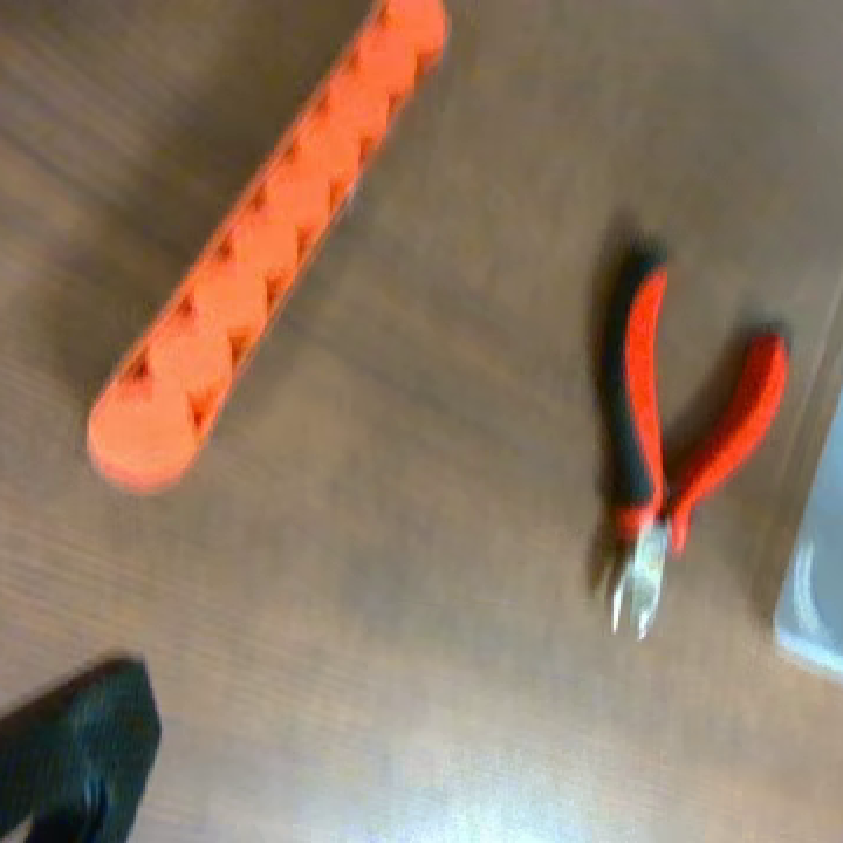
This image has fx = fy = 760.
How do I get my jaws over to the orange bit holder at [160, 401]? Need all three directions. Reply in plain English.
7 centimeters to the left, 1 centimeter up and 6 centimeters forward, gripper frame.
